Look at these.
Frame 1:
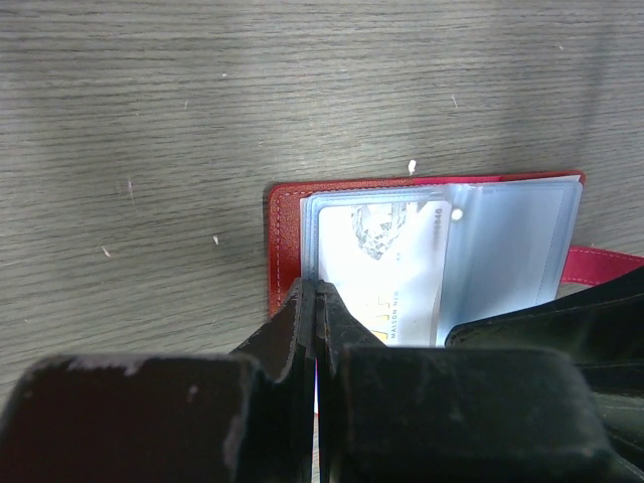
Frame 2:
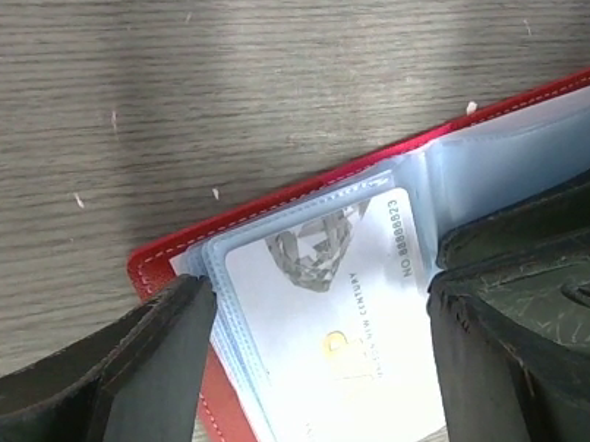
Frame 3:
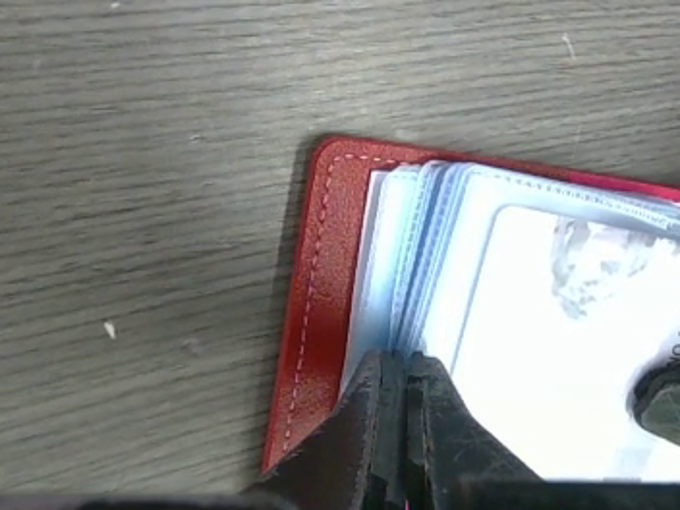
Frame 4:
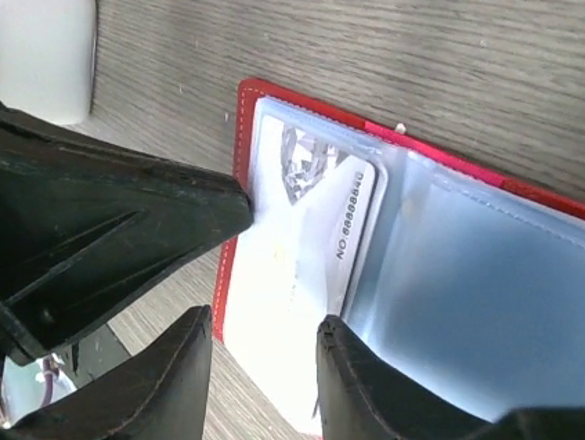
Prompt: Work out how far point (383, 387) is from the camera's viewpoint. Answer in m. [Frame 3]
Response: 0.120

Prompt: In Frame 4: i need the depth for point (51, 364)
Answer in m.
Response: 0.490

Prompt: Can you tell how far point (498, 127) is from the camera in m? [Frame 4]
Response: 0.121

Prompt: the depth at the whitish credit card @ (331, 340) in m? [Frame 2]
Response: 0.171

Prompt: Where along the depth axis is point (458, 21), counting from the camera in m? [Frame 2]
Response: 0.162

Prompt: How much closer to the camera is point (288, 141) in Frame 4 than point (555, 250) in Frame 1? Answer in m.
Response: 0.030

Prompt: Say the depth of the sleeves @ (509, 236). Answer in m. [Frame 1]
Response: 0.183

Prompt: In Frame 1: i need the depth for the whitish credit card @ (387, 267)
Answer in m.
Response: 0.162

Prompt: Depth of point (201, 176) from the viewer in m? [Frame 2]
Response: 0.156

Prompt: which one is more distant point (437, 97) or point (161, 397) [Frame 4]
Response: point (437, 97)

